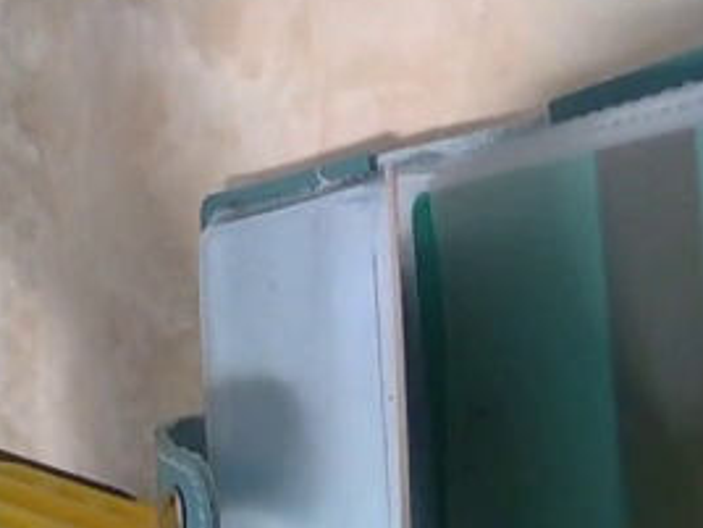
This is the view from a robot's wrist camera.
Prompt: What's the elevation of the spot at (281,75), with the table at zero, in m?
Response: 0.000

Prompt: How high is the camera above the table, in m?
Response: 0.088

